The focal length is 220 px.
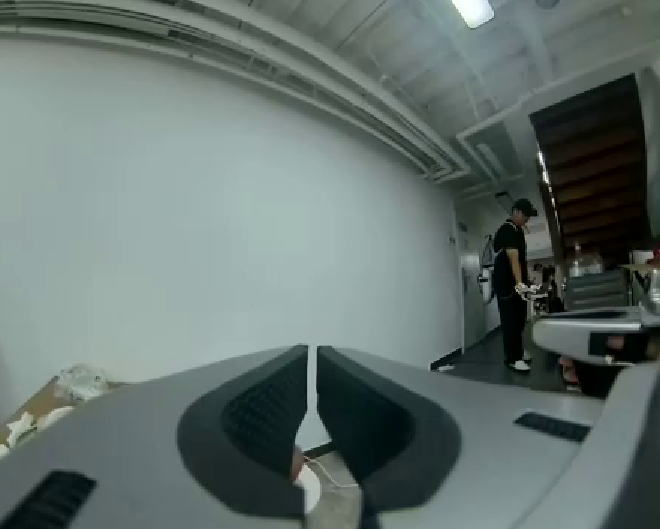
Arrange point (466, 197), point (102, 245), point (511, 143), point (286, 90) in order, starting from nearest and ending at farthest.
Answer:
point (102, 245), point (286, 90), point (511, 143), point (466, 197)

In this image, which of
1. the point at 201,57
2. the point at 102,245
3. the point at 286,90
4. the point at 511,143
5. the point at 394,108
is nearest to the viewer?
the point at 102,245

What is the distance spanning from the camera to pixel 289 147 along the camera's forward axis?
1.392 m

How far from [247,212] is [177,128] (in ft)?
2.067

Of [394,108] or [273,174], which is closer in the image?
[273,174]

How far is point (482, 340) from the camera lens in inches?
124.79

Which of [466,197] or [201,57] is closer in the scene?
[201,57]

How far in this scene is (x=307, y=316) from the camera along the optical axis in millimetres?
1368

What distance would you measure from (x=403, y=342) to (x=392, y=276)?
0.595 m

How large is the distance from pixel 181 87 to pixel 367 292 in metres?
1.876

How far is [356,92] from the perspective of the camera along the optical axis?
4.578 ft

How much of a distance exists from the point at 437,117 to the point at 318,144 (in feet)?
4.667

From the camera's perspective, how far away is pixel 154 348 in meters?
0.847

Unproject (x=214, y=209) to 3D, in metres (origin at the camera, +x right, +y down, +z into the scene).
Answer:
(-0.604, -0.284, 1.070)

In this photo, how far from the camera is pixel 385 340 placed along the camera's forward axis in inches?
70.55

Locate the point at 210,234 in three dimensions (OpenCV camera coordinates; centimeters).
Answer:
(-60.9, -14.5, 105.0)

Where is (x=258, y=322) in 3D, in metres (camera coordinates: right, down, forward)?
(-0.382, 0.321, 1.174)

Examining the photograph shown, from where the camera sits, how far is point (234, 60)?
3.504ft

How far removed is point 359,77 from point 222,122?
954 mm

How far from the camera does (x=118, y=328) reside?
755mm

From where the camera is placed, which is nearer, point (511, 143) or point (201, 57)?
point (201, 57)

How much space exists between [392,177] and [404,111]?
679 millimetres

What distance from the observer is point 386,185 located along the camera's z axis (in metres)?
2.029
